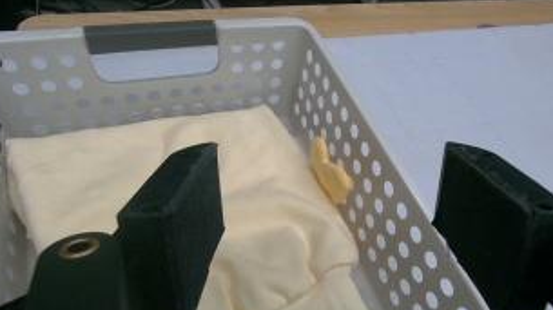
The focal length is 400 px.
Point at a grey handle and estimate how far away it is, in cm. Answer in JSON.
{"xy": [127, 38], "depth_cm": 23.7}
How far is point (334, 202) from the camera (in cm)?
23.6
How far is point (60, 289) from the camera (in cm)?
6.2
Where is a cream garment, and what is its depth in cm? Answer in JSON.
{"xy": [281, 309], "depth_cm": 18.0}
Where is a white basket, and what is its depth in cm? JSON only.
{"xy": [20, 84], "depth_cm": 23.2}
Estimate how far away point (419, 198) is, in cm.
19.7
